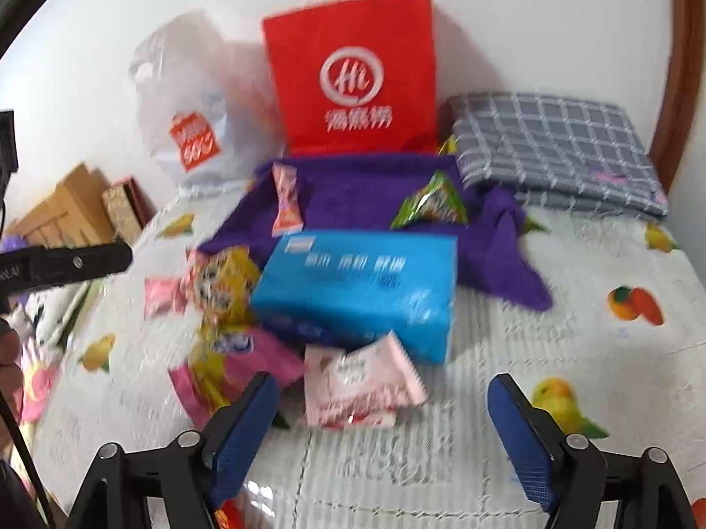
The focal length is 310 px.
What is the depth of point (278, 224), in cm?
36.3
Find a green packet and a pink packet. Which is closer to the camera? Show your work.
Green packet: at (437, 201), depth ≈ 32.3 cm
Pink packet: at (344, 388), depth ≈ 19.3 cm
Comparison: 19.3 < 32.3
Closer to the camera: pink packet
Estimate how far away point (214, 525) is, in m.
0.044
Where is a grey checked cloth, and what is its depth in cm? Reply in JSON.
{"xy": [569, 155], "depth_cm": 36.2}
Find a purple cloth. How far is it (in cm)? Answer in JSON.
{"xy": [344, 191], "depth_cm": 41.3}
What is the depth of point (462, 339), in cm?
25.3
